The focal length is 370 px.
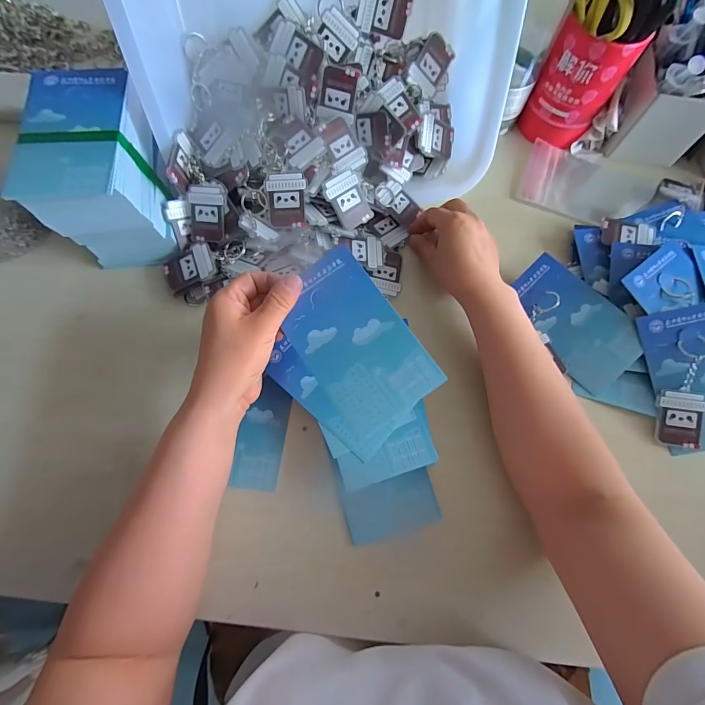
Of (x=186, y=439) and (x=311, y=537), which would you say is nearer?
(x=186, y=439)

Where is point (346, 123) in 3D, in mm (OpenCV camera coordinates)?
(-6, -233, 379)

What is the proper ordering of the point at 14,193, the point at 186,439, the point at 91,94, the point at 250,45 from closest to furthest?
the point at 186,439 → the point at 14,193 → the point at 91,94 → the point at 250,45

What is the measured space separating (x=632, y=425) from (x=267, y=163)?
0.44 metres

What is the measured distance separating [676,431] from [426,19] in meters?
0.47

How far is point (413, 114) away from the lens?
39.0cm

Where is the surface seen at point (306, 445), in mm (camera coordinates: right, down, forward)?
(-42, 87, 348)

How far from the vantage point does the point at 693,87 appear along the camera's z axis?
37.2 centimetres

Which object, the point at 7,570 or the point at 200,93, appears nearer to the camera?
the point at 7,570

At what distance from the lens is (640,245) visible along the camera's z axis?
1.255ft

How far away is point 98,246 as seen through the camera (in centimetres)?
37.1

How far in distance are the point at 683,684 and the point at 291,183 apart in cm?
43.7

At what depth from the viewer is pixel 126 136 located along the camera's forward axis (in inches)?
12.98

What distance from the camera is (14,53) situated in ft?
1.53

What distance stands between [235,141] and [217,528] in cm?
35.2

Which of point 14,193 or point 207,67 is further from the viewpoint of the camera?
point 207,67

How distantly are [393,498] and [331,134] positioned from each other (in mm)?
357

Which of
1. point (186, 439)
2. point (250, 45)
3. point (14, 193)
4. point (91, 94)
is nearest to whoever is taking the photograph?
point (186, 439)

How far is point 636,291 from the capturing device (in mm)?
357

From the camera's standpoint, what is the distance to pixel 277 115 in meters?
0.38

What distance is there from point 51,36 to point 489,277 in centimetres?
64.1

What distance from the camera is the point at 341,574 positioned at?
31.6 cm

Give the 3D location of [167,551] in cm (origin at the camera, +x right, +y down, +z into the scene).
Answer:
(-12.4, 13.4, 25.5)
